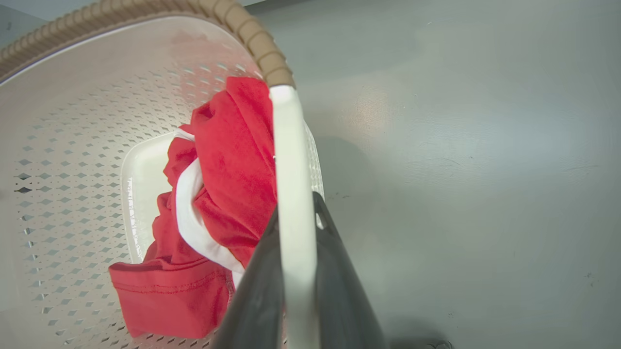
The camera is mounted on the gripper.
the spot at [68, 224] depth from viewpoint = 227 mm
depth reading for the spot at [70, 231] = 228 mm
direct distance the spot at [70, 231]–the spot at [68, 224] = 8 mm
